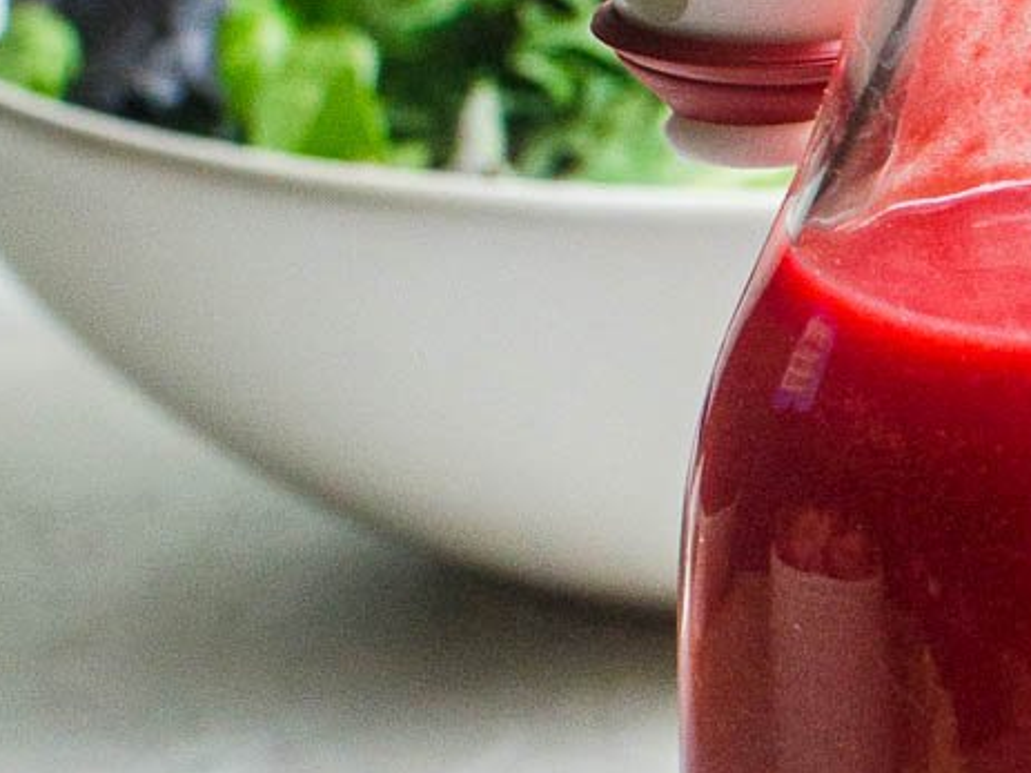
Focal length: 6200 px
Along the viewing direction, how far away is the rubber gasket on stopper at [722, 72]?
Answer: ~45 cm
